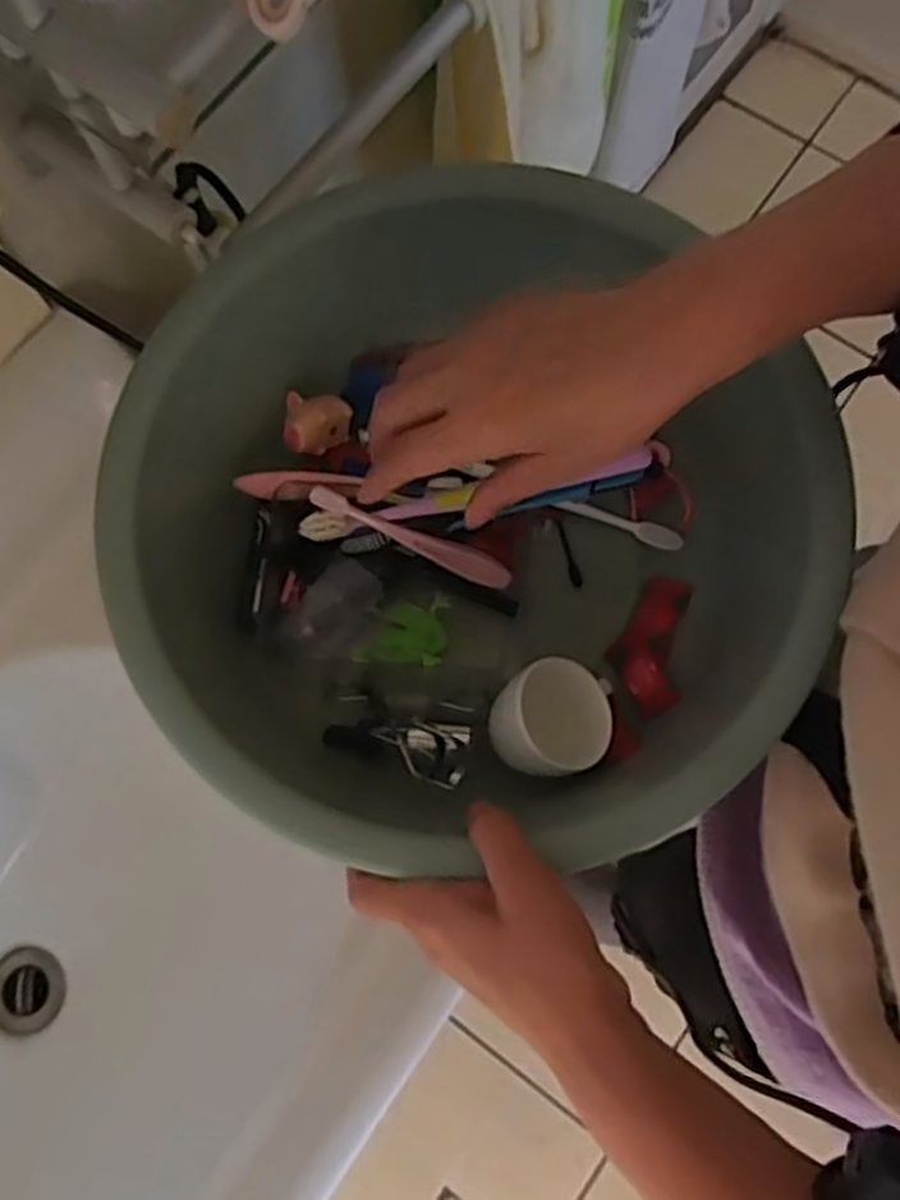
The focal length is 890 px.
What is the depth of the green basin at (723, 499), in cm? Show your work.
Opposite edges: (95, 523), (854, 523)
Physical span across the line of sight ≈ 41.5 cm
Span in the image = 854 - 95 = 759 px
Depth = focal length × physical span / span in the image = 890 × 41.5 / 759 = 48.7 cm
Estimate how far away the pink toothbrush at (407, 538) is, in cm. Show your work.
Opposite edges: (308, 493), (510, 583)
Physical span across the line of sight ≈ 12.2 cm
Span in the image = √((510 - 308)² + (583 - 493)²) = 221 px
Depth = focal length × physical span / span in the image = 890 × 12.2 / 221 = 49.1 cm
